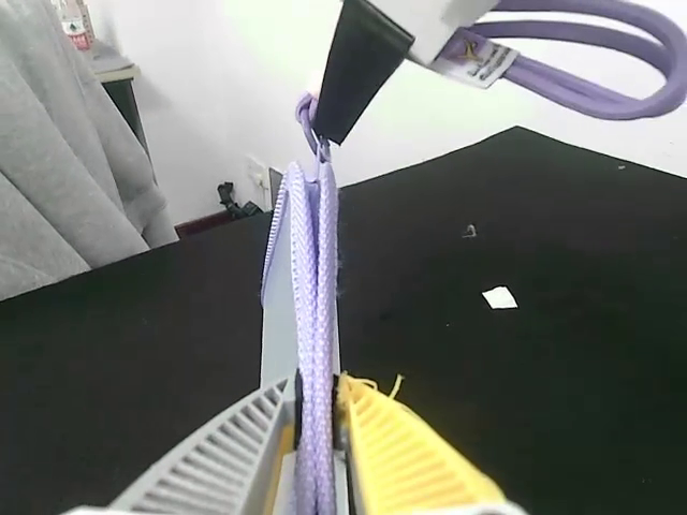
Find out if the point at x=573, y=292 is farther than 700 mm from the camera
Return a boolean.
False

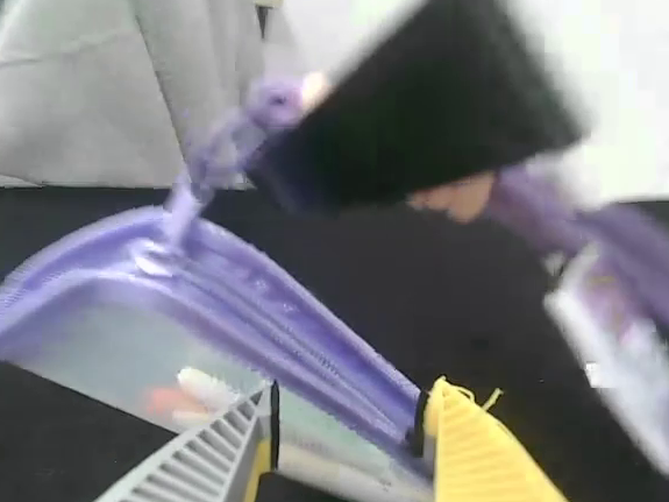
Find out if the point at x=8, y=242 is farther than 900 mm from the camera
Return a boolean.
False

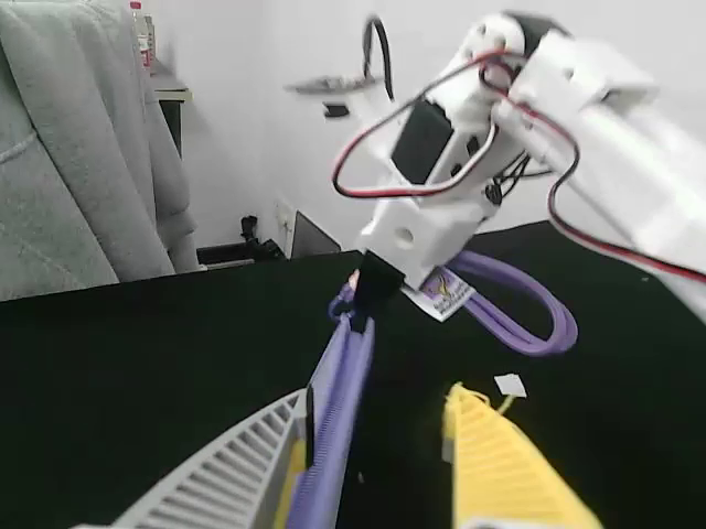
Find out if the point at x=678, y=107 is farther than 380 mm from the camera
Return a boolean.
True

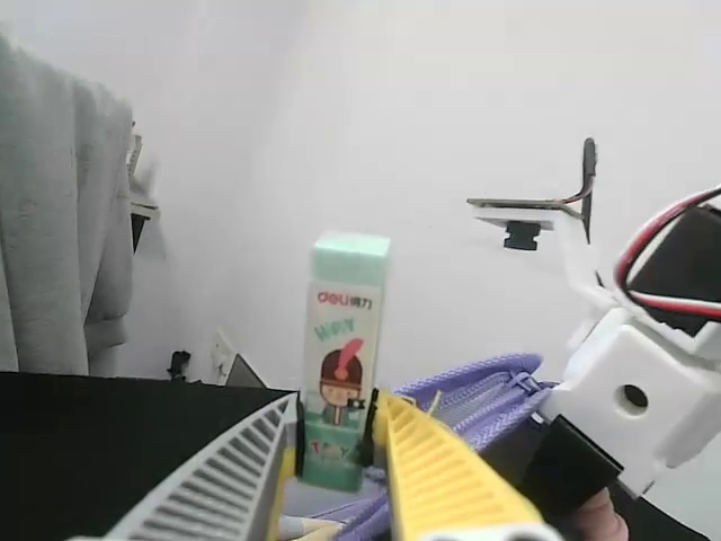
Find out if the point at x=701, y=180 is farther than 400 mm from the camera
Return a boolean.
True

